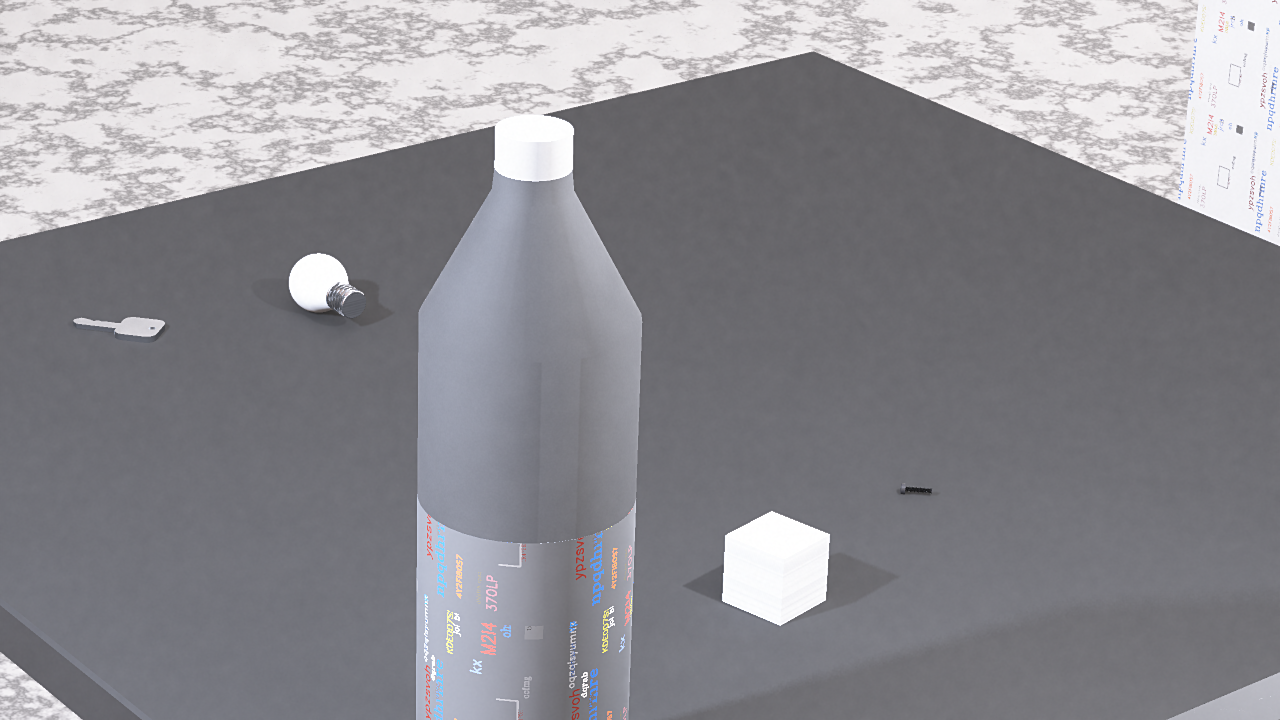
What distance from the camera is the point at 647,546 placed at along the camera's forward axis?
1651 millimetres

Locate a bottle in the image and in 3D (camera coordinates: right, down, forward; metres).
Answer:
(527,454), at (-0.043, 0.036, 1.296)

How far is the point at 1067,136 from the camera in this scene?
4.611 m

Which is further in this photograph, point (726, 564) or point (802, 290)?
point (802, 290)

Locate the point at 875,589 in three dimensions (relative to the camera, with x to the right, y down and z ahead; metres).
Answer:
(0.113, 0.110, 1.617)

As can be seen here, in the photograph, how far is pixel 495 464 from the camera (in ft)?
4.263

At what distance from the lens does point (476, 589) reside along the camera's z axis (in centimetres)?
132.4

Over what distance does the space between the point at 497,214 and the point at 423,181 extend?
81.0 centimetres

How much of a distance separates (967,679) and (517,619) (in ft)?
0.969

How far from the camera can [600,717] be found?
1.360 meters

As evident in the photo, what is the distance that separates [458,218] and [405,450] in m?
0.326

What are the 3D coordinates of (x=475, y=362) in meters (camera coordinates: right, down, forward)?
(-0.063, 0.001, 1.285)

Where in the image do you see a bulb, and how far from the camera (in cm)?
(325, 287), 187.7 cm

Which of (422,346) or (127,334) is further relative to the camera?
(127,334)

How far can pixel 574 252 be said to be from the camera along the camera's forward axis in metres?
1.289

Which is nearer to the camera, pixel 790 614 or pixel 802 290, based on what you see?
pixel 790 614

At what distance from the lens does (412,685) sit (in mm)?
1518

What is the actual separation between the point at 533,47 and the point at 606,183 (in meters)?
2.806

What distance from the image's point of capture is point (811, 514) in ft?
5.540
